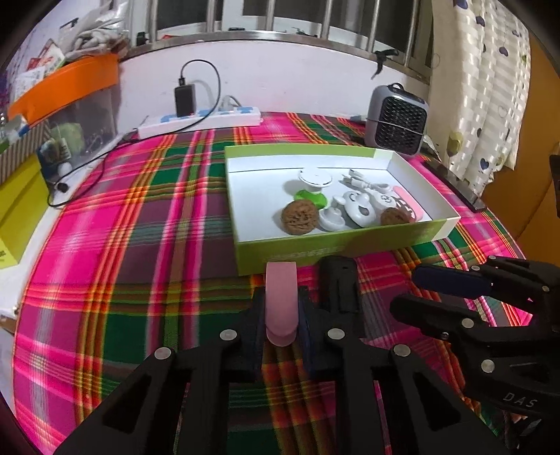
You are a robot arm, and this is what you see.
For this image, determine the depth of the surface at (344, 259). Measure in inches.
5.8 in
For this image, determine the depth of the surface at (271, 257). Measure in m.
0.142 m
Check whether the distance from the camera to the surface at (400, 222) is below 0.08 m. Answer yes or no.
No
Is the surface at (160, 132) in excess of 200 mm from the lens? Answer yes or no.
Yes
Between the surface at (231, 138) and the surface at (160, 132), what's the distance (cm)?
16.2 cm
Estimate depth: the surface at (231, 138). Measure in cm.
32.7 cm
